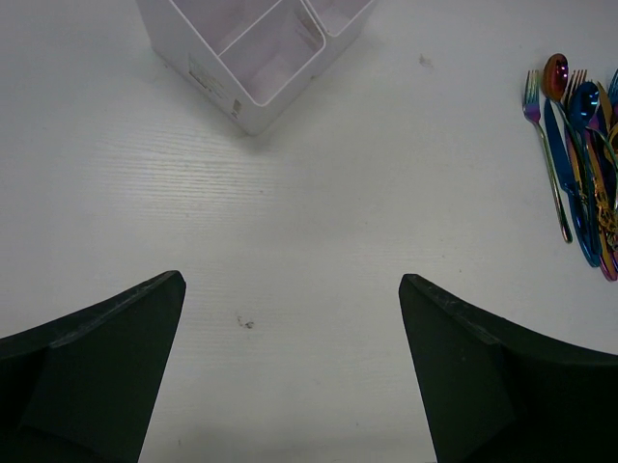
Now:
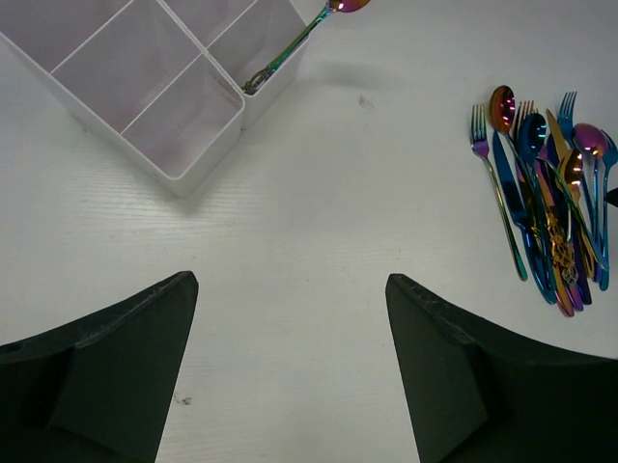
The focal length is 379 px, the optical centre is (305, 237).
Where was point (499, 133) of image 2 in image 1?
[551, 101]
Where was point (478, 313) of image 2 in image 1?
[524, 269]
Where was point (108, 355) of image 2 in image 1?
on the gripper
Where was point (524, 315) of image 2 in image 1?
[568, 276]
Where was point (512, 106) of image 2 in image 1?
[565, 74]
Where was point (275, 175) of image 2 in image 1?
[339, 122]
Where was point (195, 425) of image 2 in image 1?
[257, 350]
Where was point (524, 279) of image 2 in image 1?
[569, 241]
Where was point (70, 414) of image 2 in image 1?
on the gripper
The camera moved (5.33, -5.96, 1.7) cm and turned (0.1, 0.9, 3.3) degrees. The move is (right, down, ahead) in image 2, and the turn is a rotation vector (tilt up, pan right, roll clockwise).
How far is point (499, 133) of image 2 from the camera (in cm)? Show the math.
Same point in image 1: (551, 101)
Lens distortion: small
Corrected for the turn = (551, 101) rotated by (-0.1, -0.9, -3.3) degrees = (534, 89)
Parallax in y = 89 - 133 = -44 px
Pixels from centre = 89 - 237 = -148 px
Depth = (focal length * move down - pixels from centre * move ahead) / parallax = (379 * (-5.96) - (-148) * 1.7) / (-44) = (-2258.84 - (-251.6)) / (-44) = -2007.24 / (-44) = 45.6 cm
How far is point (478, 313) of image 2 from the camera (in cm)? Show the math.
Same point in image 1: (524, 269)
Lens distortion: small
Corrected for the turn = (524, 269) rotated by (-0.1, -0.9, -3.3) degrees = (518, 257)
Parallax in y = 257 - 313 = -56 px
Pixels from centre = 257 - 237 = 20 px
Depth = (focal length * move down - pixels from centre * move ahead) / parallax = (379 * (-5.96) - 20 * 1.7) / (-56) = (-2258.84 - 34) / (-56) = -2292.84 / (-56) = 40.9 cm
